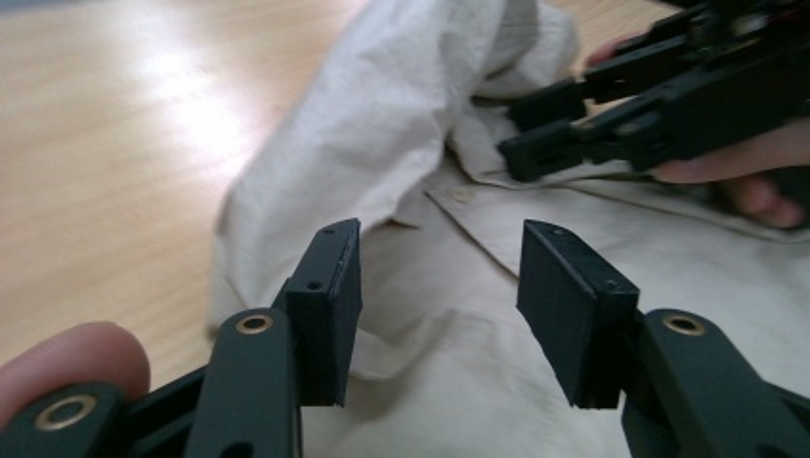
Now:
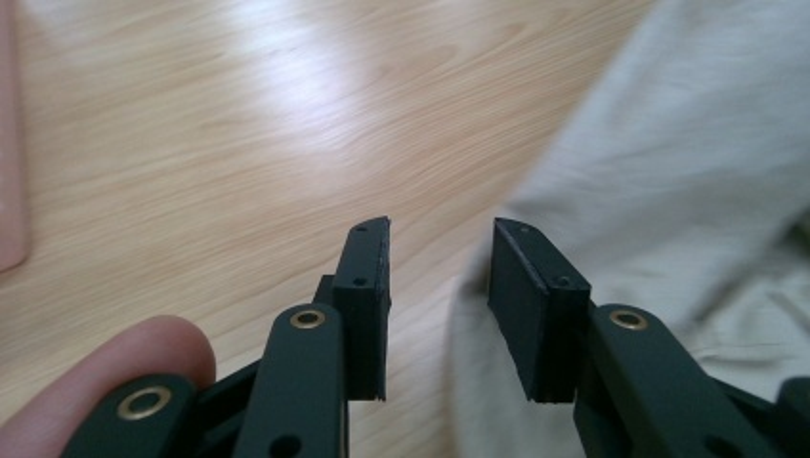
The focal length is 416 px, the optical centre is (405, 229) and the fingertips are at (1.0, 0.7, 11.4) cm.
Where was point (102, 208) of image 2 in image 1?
[10, 238]
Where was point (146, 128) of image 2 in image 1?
[52, 167]
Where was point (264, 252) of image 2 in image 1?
[178, 262]
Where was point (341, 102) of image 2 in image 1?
[242, 136]
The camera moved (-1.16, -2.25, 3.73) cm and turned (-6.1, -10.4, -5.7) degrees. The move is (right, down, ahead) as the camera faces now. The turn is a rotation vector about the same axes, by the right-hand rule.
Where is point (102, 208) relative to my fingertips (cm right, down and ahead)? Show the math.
In image 1: (10, 238)
Lens distortion: small
Corrected for the turn = (10, 238) rotated by (6.1, 10.4, 5.7) degrees = (134, 164)
Shift in y = 164 − 208 = -44 px
Pixels from centre = 164 − 229 = -65 px
Depth = (focal length × move down − pixels from centre × move ahead) / shift = (416 × (-2.25) − (-65) × 3.73) / (-44) = (-936 − (-242.45)) / (-44) = -693.55 / (-44) = 15.8 cm
Right of the camera = (x − centre x) × depth / focal length = (102 − 405) × 15.8 / 416 = -11.5 cm
Down from the camera = (y − centre y) × depth / focal length = (208 − 229) × 15.8 / 416 = -0.8 cm
From the fingertips = (right, down, depth) − fingertips = (-11.5, -0.8, 15.8) − (1.0, 0.7, 11.4) = (-12.5, -1.5, 4.4) cm
Between the fingers? no
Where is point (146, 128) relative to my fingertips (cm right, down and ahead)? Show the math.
In image 1: (52, 167)
Lens distortion: small
Corrected for the turn = (52, 167) rotated by (6.1, 10.4, 5.7) degrees = (168, 103)
Shift in y = 103 − 128 = -25 px
Pixels from centre = 103 − 229 = -126 px
Depth = (focal length × move down − pixels from centre × move ahead) / shift = (416 × (-2.25) − (-126) × 3.73) / (-25) = (-936 − (-469.98)) / (-25) = -466.02 / (-25) = 18.6 cm
Right of the camera = (x − centre x) × depth / focal length = (146 − 405) × 18.6 / 416 = -11.6 cm
Down from the camera = (y − centre y) × depth / focal length = (128 − 229) × 18.6 / 416 = -4.5 cm
From the fingertips = (right, down, depth) − fingertips = (-11.6, -4.5, 18.6) − (1.0, 0.7, 11.4) = (-12.6, -5.2, 7.2) cm
Between the fingers? no
